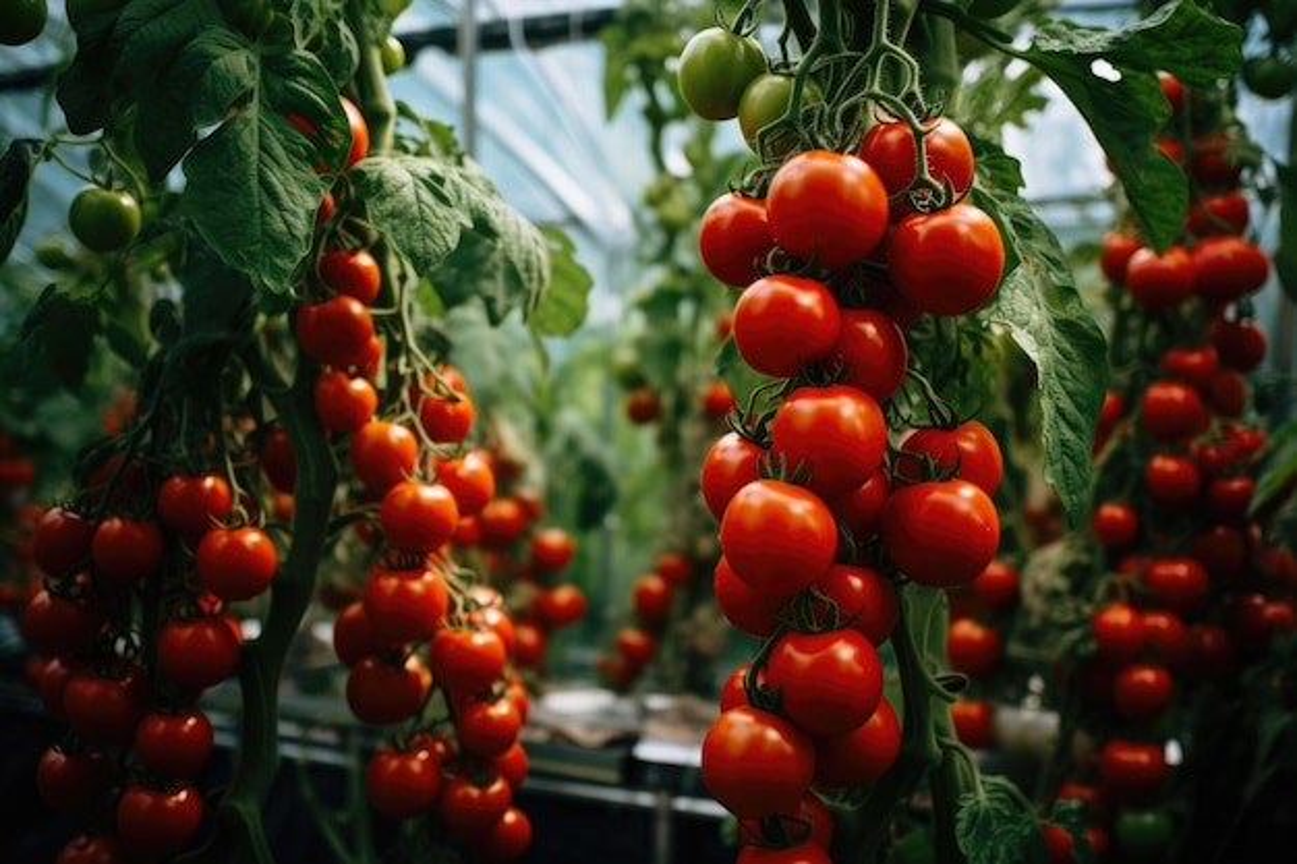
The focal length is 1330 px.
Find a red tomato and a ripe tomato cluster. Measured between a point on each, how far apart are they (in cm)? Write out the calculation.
Red tomato: pixel (777, 537), depth ≈ 46.7 cm
Ripe tomato cluster: pixel (836, 461), depth ≈ 47.4 cm
Gap across the image ≈ 3.4 cm
Depth gap = 47.4 - 46.7 = 0.7 cm
Straight-line distance = √(gap across the image² + depth gap²) = √(3.4² + 0.7²) = 3.5 cm
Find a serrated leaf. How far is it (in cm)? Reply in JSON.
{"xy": [1053, 344], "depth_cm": 53.9}
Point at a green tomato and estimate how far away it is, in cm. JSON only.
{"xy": [717, 71], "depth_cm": 56.6}
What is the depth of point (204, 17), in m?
0.56
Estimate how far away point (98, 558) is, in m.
0.64
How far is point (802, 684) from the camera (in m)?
0.48
